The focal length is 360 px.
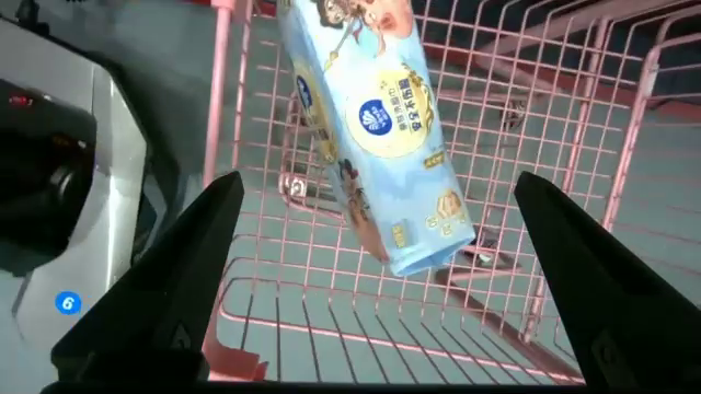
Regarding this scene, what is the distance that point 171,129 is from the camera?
90.5cm

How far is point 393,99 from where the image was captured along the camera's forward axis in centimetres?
22.8

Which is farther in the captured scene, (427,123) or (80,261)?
(80,261)

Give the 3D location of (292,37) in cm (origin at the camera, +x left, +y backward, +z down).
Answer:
(3.7, -23.9, -10.9)

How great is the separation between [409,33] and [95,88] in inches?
26.11

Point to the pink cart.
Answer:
[613,164]

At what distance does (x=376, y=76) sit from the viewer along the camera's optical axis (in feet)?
0.742

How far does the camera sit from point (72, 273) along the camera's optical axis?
2.372 ft

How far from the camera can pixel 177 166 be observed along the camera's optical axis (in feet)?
3.057

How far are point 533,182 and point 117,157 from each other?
757mm

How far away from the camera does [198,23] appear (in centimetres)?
84.2

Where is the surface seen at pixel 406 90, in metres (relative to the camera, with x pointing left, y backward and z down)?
(-0.038, -0.229, -0.070)

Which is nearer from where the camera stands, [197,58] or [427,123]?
[427,123]

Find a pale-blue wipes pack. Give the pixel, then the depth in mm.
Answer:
(377, 138), 229 mm

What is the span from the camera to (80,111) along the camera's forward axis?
2.182 feet

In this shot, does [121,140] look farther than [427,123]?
Yes

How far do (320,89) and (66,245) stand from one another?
748mm

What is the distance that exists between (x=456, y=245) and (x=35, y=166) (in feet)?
2.704

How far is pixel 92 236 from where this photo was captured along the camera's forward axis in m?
0.709
